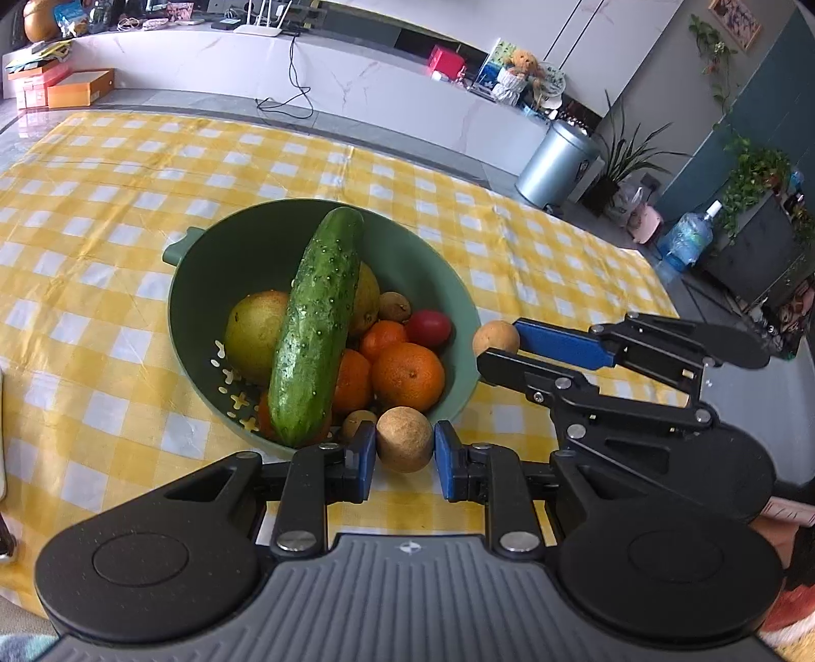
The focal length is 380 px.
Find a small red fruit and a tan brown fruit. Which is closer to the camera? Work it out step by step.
Small red fruit: at (429, 328), depth: about 26.3 cm
Tan brown fruit: at (404, 439), depth: about 14.3 cm
Compare the depths: 14.3 < 26.3
Closer to the camera: tan brown fruit
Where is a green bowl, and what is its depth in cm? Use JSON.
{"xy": [203, 284], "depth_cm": 21.5}
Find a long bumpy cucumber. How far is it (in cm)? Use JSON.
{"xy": [319, 326], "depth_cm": 19.5}
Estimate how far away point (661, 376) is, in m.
0.157
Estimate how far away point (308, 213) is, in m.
0.268
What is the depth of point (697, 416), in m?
0.115
